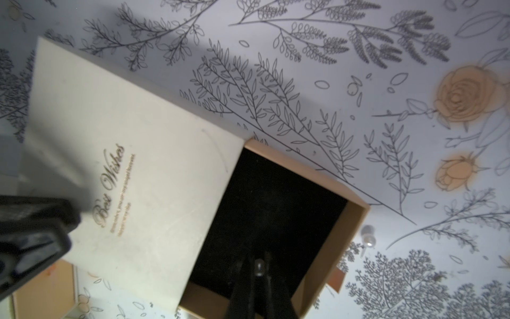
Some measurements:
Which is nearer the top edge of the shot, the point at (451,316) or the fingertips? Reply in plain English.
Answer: The fingertips are closer to the top edge than the point at (451,316).
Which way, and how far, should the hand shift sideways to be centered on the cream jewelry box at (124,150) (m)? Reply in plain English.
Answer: The side-to-side move that centers the gripper on the cream jewelry box at (124,150) is 0.060 m left.
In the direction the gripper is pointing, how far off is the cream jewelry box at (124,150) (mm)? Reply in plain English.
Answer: The remaining forward travel before the fingers are even with the cream jewelry box at (124,150) is 11 mm.
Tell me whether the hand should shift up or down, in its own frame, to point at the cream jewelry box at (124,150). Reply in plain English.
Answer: In the gripper's frame, pointing straight at the cream jewelry box at (124,150) requires the gripper to move up.
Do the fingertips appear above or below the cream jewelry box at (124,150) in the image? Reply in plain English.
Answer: The fingertips appear below the cream jewelry box at (124,150) in the image.
